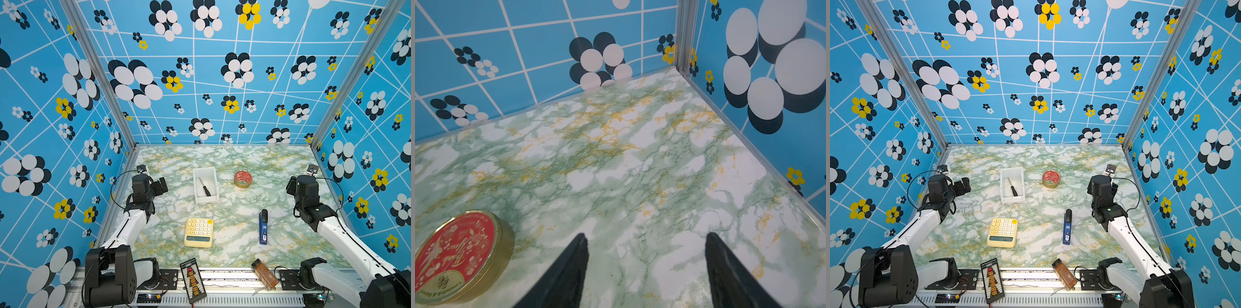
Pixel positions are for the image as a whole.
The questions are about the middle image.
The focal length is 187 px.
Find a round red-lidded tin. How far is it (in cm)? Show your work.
Location: (458, 257)
Edges: (432, 233), (487, 289)
Size in pixels = sqrt((487 - 432)^2 + (289 - 233)^2) = 78 px
Actual size ≈ 10.3 cm
Distance from the camera = focal length * actual size / size in pixels = 187 * 10.3 / 78 = 24.7 cm
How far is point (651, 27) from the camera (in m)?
0.47
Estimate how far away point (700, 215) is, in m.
0.29
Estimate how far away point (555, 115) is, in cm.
43.5
